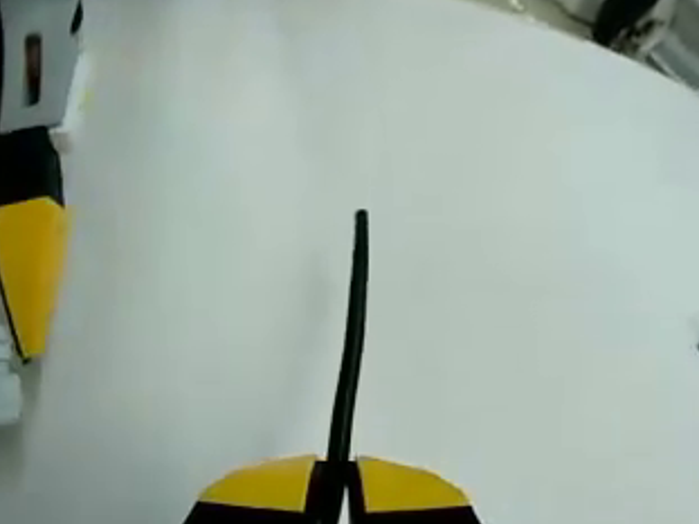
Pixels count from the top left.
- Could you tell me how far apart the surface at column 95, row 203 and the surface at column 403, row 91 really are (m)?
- 0.240 meters.
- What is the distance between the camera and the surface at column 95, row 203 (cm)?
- 20.9 centimeters.
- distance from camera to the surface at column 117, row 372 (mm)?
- 170 millimeters.
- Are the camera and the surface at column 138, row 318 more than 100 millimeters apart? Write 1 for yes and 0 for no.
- 1
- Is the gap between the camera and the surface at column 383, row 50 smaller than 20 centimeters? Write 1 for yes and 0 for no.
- 0
